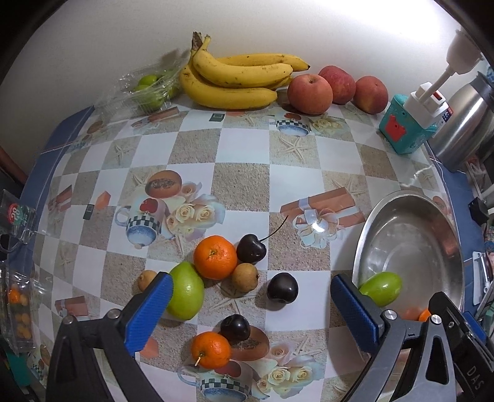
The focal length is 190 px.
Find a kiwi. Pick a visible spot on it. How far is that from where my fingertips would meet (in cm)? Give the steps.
Where the fingertips would meet: at (249, 267), depth ~ 13.1 cm
Kiwi: at (246, 275), depth ~ 15.9 cm
Ahead = object depth - fingertip depth = 15.9 - 13.1 = 2.8 cm
Right of the fingertips ~ -0.3 cm
Down from the fingertips ~ 1.5 cm
Total distance = sqrt(ahead**2 + right**2 + down**2) = sqrt(2.8**2 + (-0.3)**2 + 1.5**2) = 3.2 cm
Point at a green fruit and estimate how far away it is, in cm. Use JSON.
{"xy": [186, 303], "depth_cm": 14.1}
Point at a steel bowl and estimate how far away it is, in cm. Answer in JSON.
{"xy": [407, 237], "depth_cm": 19.1}
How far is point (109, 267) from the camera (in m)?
0.182
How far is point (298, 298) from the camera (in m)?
0.173
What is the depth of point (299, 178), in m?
0.219
